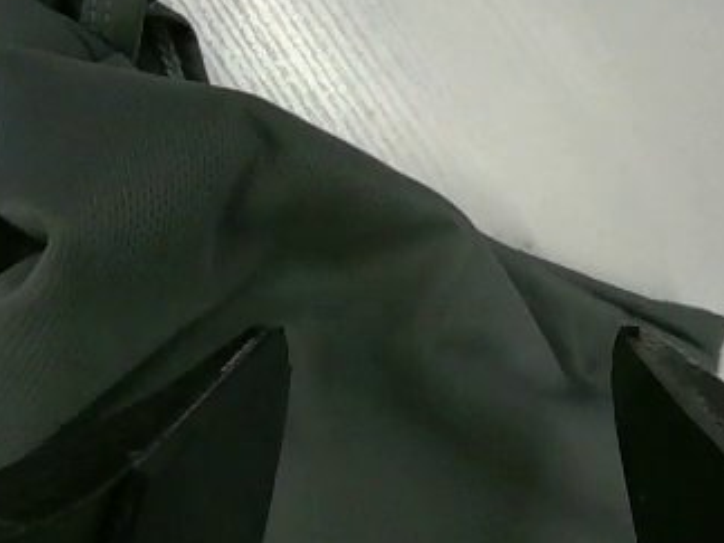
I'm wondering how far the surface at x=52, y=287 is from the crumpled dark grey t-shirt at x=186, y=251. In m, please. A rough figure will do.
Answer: 0.02 m
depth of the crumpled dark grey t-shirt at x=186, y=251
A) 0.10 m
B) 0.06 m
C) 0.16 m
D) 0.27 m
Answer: C
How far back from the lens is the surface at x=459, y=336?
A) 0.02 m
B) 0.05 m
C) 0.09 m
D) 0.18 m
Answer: D
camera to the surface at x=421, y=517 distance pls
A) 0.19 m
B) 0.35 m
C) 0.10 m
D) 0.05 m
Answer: A
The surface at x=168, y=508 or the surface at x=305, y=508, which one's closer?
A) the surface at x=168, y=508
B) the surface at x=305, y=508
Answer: A
